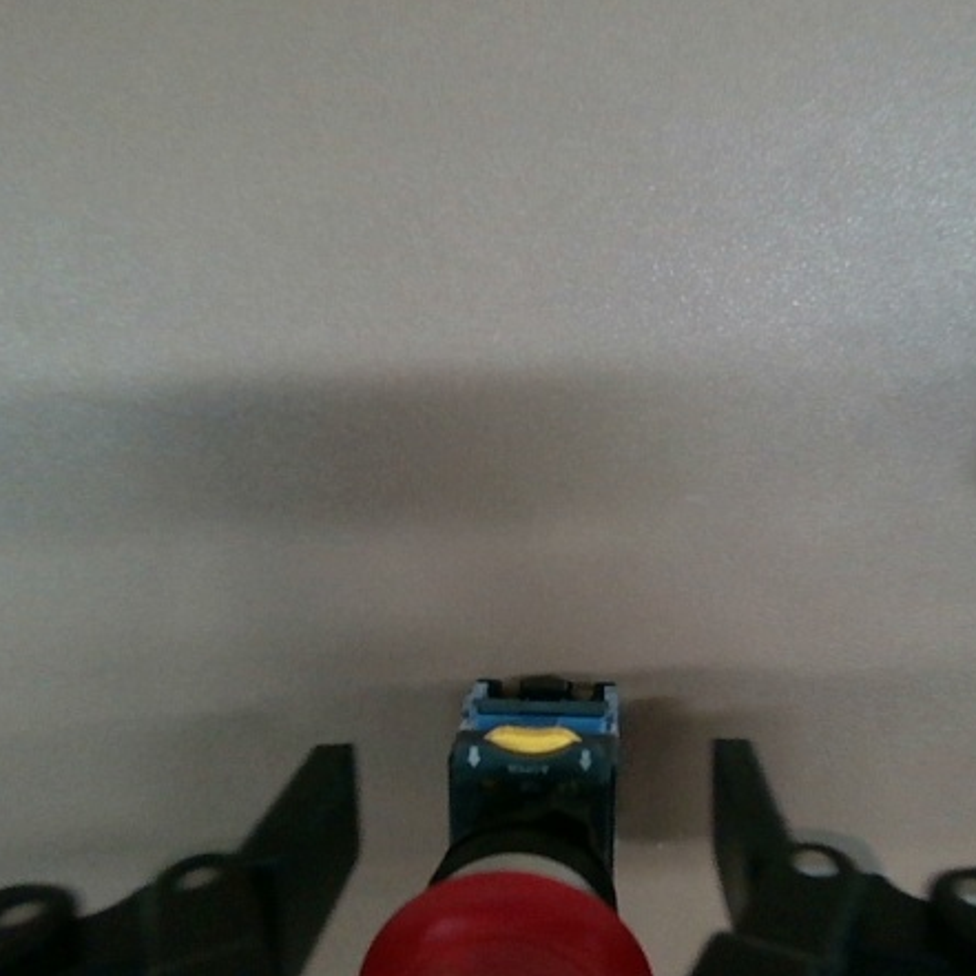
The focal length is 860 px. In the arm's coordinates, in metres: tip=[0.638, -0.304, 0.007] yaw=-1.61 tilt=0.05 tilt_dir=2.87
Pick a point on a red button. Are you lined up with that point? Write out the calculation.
Red button: at (505, 941)
Going straight down, the gripper lands at: (541, 737)
Error right in the picture ~ 0.001 m
Error up in the picture ~ 0.013 m (measured in the arm's xy plane; from this camera angle, the point appears below the landing spot)
Picture right, in the arm's axes = (cos(yaw), sin(yaw)) = (cos(-1.61), sin(-1.61)) = (-0.039, -0.999)
Picture up, in the arm's axes = (-sin(yaw), cos(yaw)) = (0.999, -0.039)
Move = error right * picture right + error up * picture up = 0.001 * (-0.039, -0.999) + 0.013 * (0.999, -0.039) = (0.013, -0.002) m
Goal = tip + move = (0.638, -0.304) + (0.013, -0.002) = (0.651, -0.306) m
Length of the move = sqrt(0.013**2 + (-0.002)**2) = 0.013 m
Lined up (within 0.02 m)? 0.013 < 0.02, so yes
